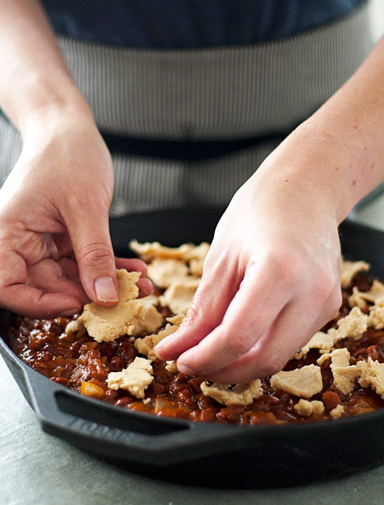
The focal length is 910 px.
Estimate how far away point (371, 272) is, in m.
0.806
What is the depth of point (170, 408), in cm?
60.5
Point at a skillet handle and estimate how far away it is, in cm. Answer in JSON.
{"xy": [121, 428], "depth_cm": 55.3}
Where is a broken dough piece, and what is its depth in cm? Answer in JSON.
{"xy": [115, 313], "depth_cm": 68.9}
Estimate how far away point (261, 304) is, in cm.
54.0
